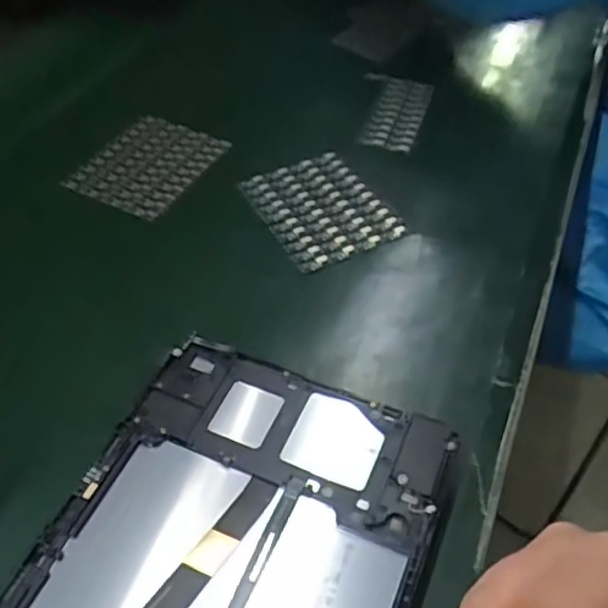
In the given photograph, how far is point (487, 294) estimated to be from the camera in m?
0.40

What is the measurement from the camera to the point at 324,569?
0.28 meters

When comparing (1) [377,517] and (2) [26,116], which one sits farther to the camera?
(2) [26,116]

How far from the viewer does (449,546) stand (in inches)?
12.08

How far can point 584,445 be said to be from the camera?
1.18 meters

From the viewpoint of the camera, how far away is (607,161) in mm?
605

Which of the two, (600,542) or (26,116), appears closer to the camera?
(600,542)

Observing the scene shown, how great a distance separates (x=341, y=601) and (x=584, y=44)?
51.4cm

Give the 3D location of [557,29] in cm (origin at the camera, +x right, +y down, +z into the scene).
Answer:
(20.9, -22.7, 56.0)

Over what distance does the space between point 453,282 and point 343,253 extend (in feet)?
0.24

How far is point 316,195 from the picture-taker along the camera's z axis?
1.542ft

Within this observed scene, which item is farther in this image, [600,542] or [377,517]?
[377,517]

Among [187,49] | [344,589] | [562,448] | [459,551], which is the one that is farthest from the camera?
[562,448]

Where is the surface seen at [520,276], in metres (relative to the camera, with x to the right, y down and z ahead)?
(0.135, -0.017, 0.423)

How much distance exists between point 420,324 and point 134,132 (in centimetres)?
26.6

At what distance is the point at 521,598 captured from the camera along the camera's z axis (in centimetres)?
19.5

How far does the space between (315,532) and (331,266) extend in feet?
0.60

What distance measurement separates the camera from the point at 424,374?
37.6cm

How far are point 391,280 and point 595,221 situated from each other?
0.31 metres

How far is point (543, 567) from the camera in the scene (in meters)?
0.20

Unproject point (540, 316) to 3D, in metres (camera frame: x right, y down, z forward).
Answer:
(0.141, 0.008, 0.403)

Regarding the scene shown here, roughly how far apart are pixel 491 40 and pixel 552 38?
51 mm

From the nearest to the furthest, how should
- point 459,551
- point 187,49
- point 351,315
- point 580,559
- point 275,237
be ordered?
point 580,559, point 459,551, point 351,315, point 275,237, point 187,49
